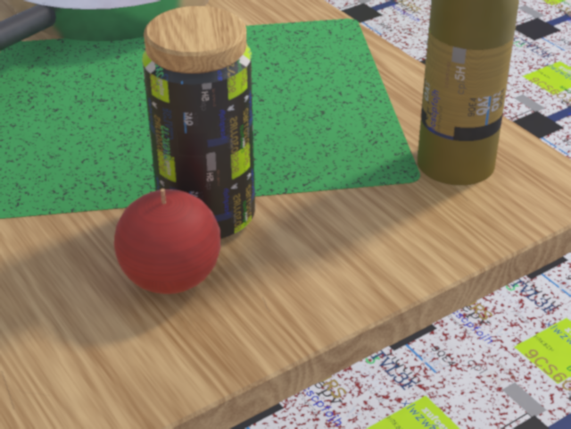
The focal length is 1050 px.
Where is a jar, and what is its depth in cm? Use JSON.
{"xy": [202, 110], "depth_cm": 66.0}
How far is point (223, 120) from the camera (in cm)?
66.9
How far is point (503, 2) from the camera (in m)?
0.699
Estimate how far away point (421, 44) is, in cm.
259.5
